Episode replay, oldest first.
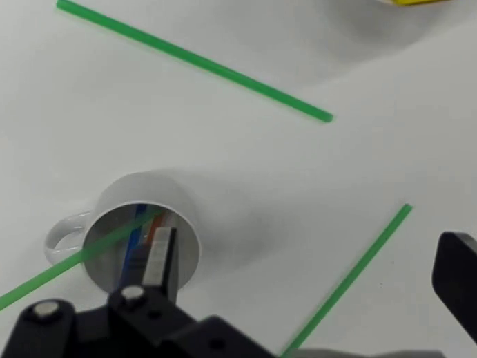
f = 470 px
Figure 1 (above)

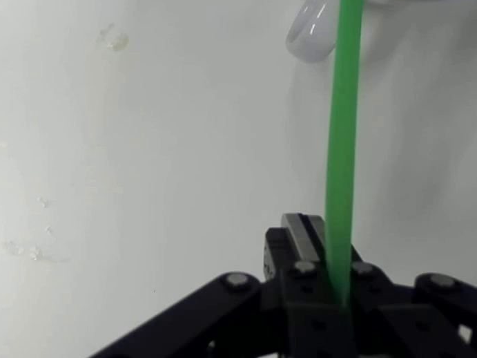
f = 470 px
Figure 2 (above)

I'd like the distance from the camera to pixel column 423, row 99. Around 29.4 centimetres.
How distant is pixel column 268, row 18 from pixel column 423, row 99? Around 10.5 centimetres, point to point.
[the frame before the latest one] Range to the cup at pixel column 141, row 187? The camera is 37.2 centimetres from the cup at pixel column 141, row 187.
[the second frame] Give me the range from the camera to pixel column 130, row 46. 28.1 centimetres.
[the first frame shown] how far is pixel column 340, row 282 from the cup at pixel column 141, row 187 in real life approx 25.5 centimetres
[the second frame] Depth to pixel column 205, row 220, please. Its depth is about 31.2 centimetres.
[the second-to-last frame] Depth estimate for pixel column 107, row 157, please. It's 42.2 centimetres away.
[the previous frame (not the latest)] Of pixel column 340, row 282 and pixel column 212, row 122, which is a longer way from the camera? The more distant is pixel column 340, row 282.
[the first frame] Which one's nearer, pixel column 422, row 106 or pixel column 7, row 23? Going with pixel column 7, row 23.
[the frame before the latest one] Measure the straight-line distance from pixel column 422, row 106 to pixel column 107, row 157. Roughly 29.4 centimetres in a straight line.
